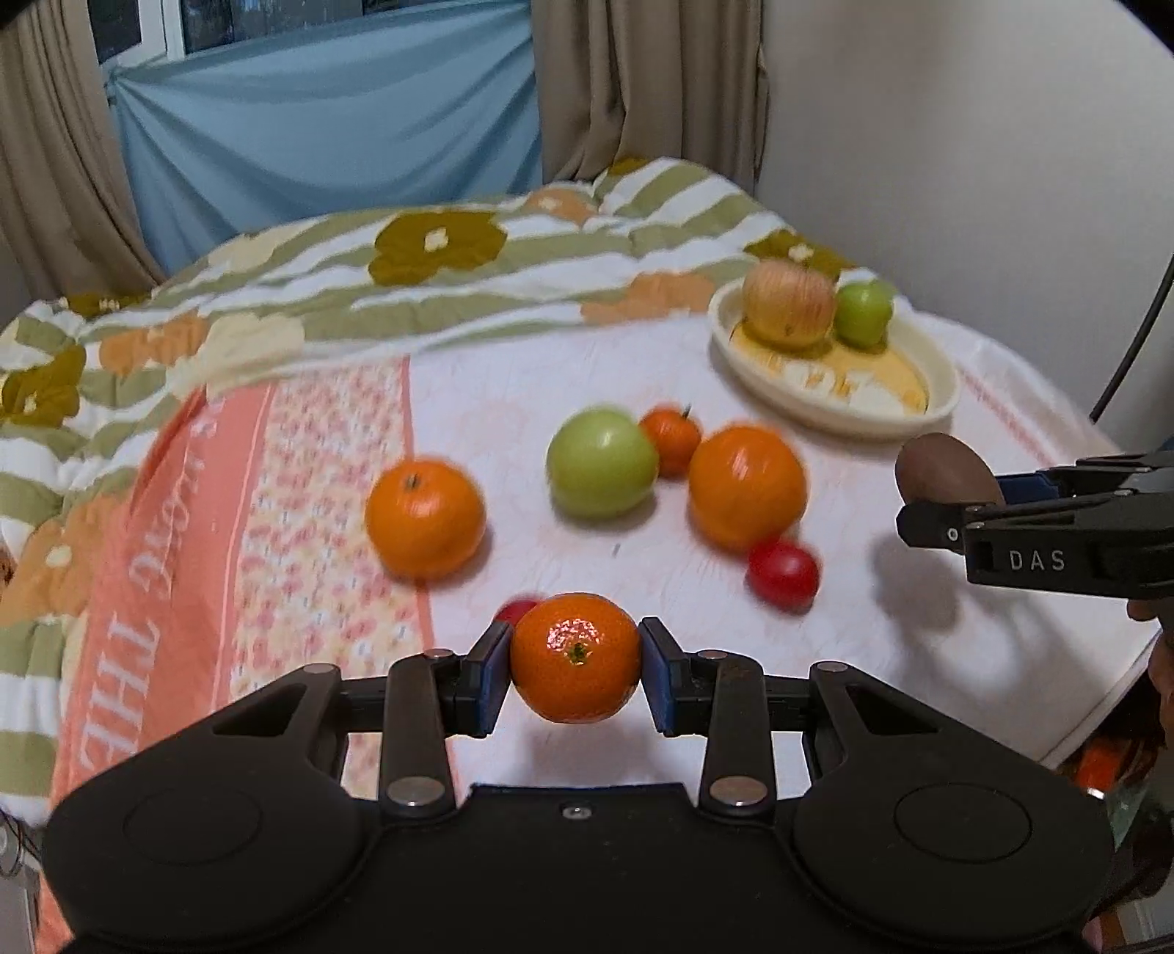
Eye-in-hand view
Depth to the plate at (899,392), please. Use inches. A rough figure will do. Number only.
14
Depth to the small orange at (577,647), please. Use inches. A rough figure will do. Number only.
5
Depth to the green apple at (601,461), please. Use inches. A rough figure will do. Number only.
10
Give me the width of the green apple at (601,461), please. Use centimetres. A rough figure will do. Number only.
5
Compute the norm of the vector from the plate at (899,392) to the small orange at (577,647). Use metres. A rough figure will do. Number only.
0.35
